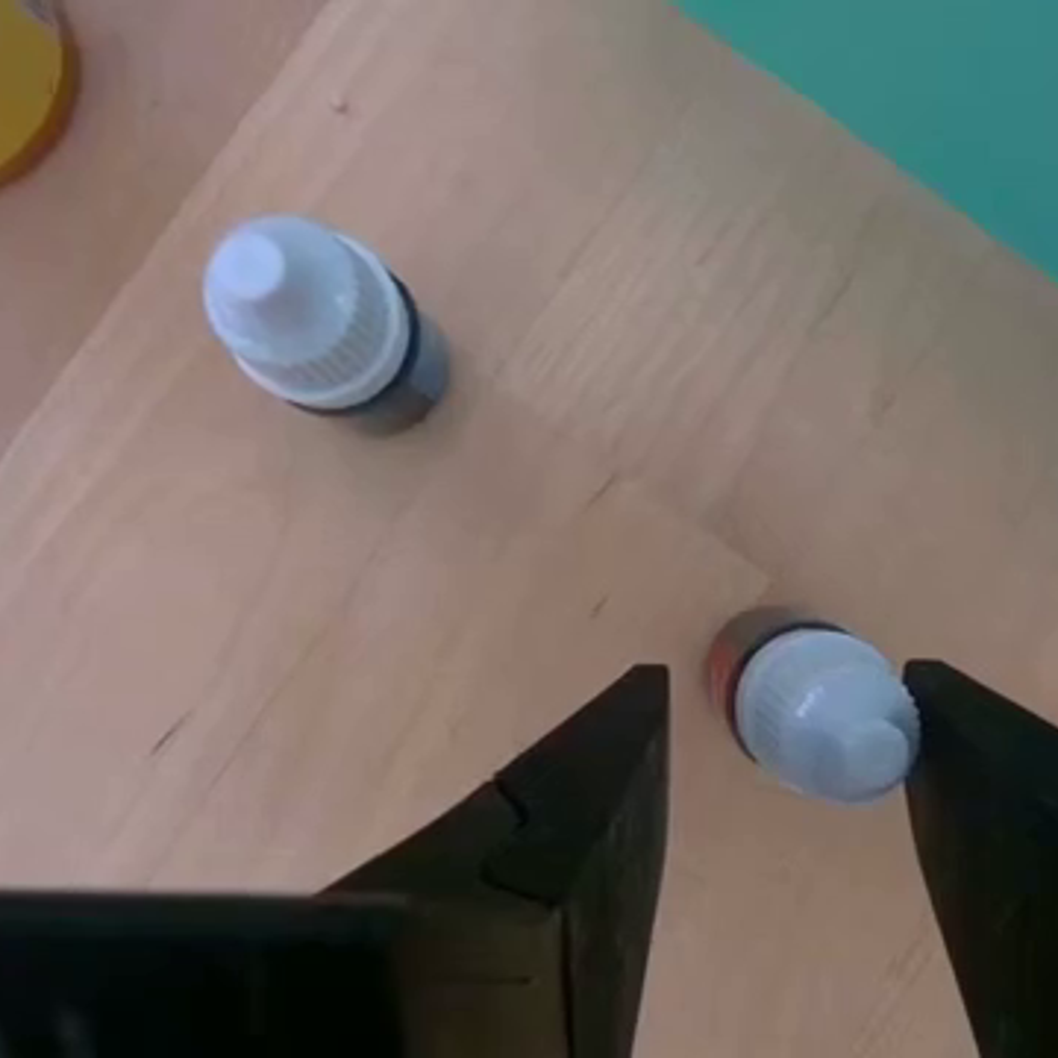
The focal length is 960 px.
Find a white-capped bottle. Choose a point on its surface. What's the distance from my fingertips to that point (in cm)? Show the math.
Where the fingertips would meet: at (757, 704), depth ≈ 11.0 cm
White-capped bottle: at (330, 339), depth ≈ 9.2 cm
Ahead = object depth − fingertip depth = 9.2 − 11.0 = -1.8 cm
Right of the fingertips ≈ -4.3 cm
Down from the fingertips ≈ -3.8 cm
Total distance = √(ahead² + right² + down²) = √((-1.8)² + (-4.3)² + (-3.8)²) = 6.0 cm
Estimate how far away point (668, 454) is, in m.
0.13
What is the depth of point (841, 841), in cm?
13.4
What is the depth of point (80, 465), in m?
0.12
